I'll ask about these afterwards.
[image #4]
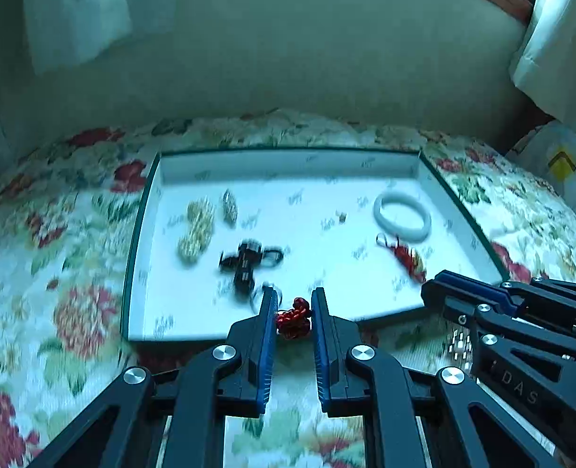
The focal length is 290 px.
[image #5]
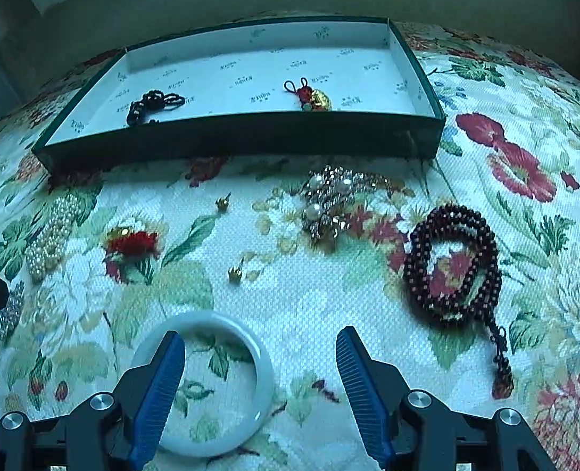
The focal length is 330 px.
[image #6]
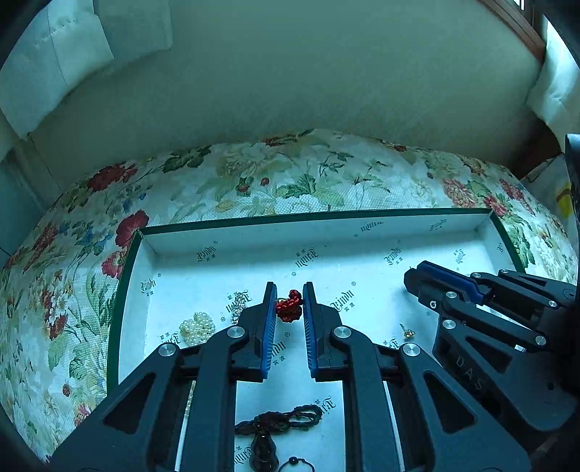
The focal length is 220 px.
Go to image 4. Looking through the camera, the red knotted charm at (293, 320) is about 12 centimeters away.
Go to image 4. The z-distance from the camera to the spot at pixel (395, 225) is 29 centimeters.
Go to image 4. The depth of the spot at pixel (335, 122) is 46 centimeters.
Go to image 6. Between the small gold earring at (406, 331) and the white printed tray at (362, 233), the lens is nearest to the small gold earring.
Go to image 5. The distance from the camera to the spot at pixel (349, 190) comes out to 17 centimeters.
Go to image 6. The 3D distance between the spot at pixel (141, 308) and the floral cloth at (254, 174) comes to 17 centimeters.
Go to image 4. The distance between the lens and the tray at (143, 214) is 24 centimeters.
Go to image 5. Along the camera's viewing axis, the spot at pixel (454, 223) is 17 centimeters out.
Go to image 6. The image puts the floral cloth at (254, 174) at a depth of 24 centimeters.
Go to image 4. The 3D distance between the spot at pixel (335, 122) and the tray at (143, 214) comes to 35 centimeters.
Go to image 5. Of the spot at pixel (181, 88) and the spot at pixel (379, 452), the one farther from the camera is the spot at pixel (181, 88).
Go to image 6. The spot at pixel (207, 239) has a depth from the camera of 15 centimeters.
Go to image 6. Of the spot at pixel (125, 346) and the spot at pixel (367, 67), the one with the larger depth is the spot at pixel (367, 67).
